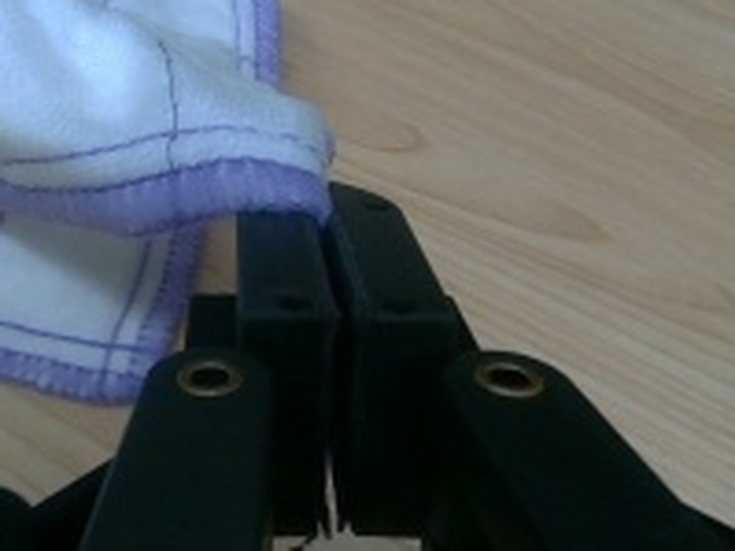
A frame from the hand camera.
Of the two, the point at (474, 408) and the point at (559, 249), the farther is the point at (559, 249).
The point at (655, 253) and the point at (186, 430) differ in depth, and the closer of them is the point at (186, 430).
The point at (474, 408) and the point at (168, 323) sit about 0.108 m from each other.
Of the point at (688, 419) and the point at (566, 24), the camera is farther from the point at (566, 24).
The point at (168, 323) lies at roughly 0.167 m from the camera.
